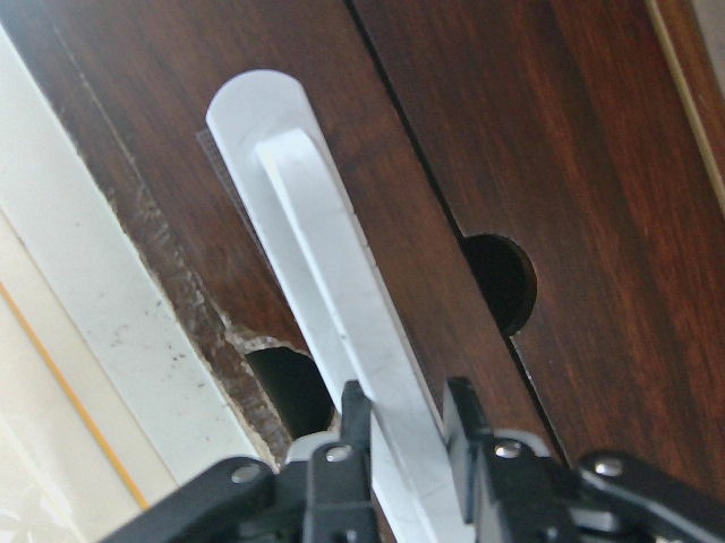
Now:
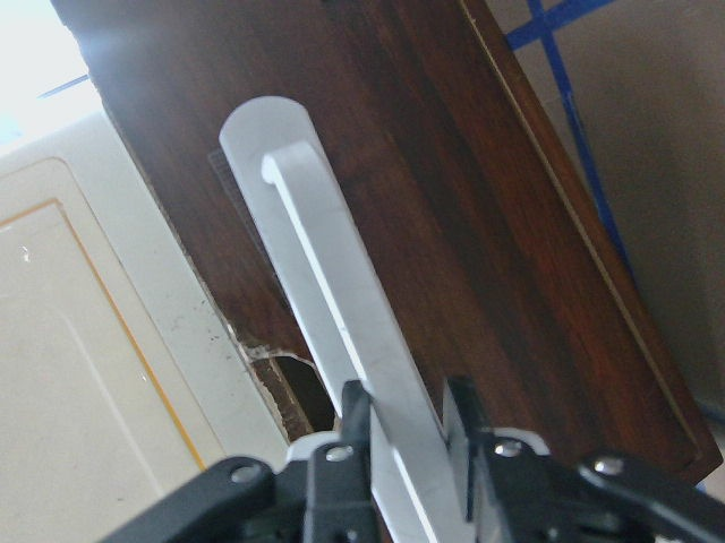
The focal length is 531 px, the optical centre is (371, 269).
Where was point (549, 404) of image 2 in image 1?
[653, 440]
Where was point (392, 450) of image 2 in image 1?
moved
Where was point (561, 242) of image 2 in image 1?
[691, 214]
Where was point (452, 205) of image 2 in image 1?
[543, 155]
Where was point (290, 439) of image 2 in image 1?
hidden
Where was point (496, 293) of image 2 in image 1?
[596, 289]
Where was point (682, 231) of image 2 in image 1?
out of view
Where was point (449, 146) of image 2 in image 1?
[544, 60]
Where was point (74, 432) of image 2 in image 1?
out of view
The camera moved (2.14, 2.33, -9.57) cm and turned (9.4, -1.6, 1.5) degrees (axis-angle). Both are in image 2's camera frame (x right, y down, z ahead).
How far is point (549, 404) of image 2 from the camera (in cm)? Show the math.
In image 1: (653, 440)
Lens distortion: small
Corrected for the turn = (653, 440) rotated by (-9.4, 1.6, -1.5) degrees = (699, 538)
Disparity in x = 699 − 549 = 150 px
Pixels from centre = 699 − 371 = 328 px
Depth = (focal length × move right − pixels from centre × move ahead) / disparity = (531 × 2.14 − 328 × (-9.57)) / 150 = (1136.34 − (-3138.96)) / 150 = 4275.3 / 150 = 28.5 cm
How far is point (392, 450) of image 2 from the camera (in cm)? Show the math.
In image 1: it moved, so can't triangulate
Depth by eye ≈ 14.4 cm
